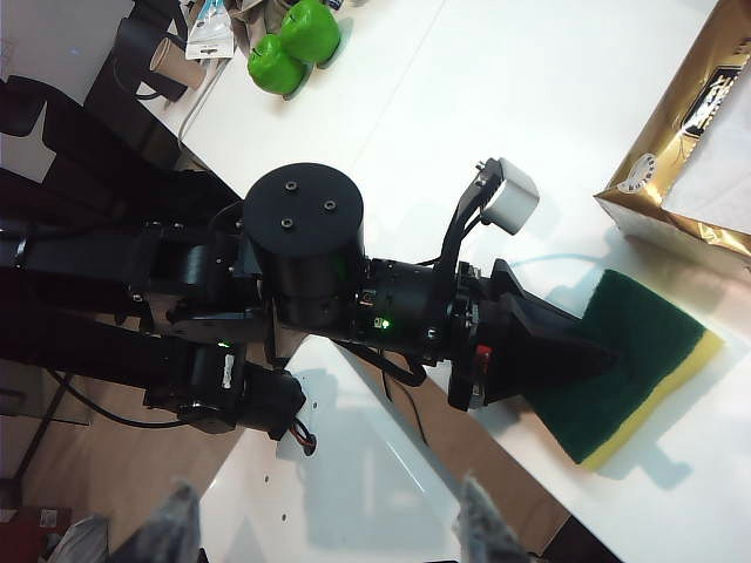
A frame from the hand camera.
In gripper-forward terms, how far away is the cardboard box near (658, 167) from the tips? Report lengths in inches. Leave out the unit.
8.5
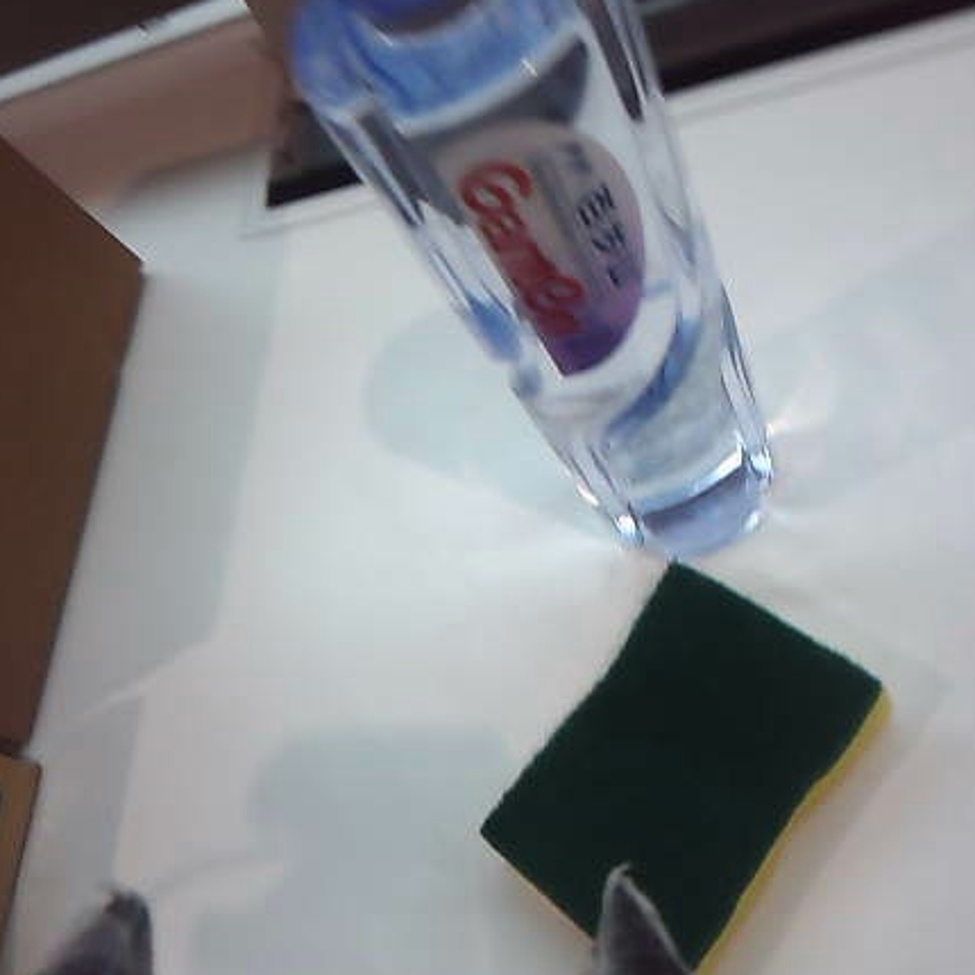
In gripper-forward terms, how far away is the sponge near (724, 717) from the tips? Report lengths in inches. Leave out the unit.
6.0
